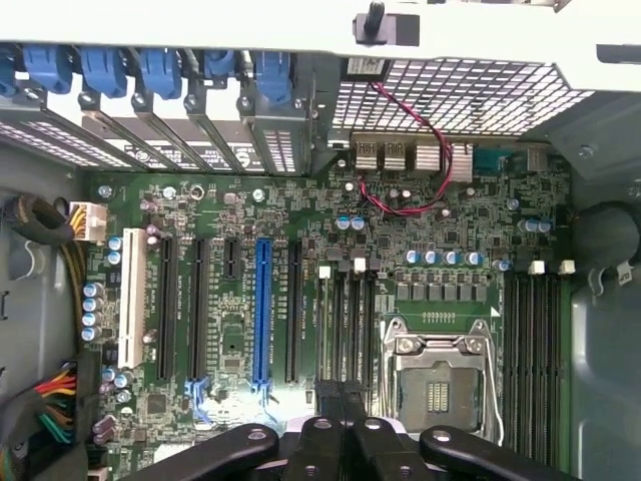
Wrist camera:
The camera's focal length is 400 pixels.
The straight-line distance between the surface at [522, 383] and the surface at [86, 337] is 28 cm.
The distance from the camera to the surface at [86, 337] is 24 cm.
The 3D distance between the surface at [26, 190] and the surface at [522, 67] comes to 24 cm.
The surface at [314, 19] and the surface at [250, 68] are 4 cm apart.
